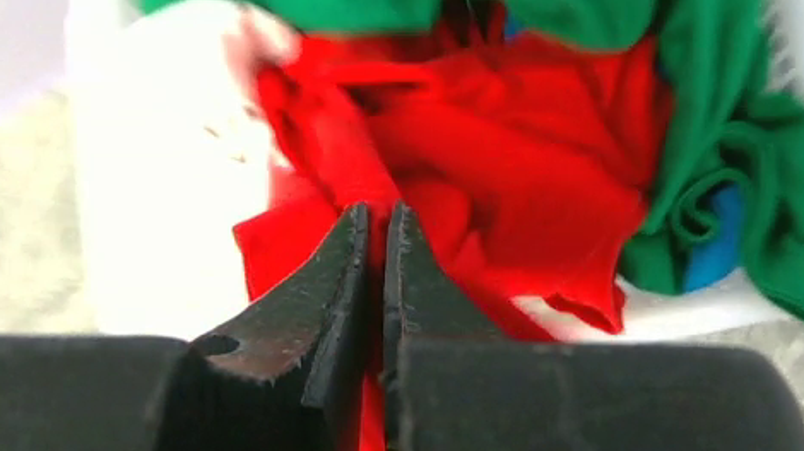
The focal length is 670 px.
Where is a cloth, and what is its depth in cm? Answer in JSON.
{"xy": [712, 262], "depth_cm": 28.6}
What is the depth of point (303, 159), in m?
0.32
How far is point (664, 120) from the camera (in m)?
0.29
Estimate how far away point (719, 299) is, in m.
0.28
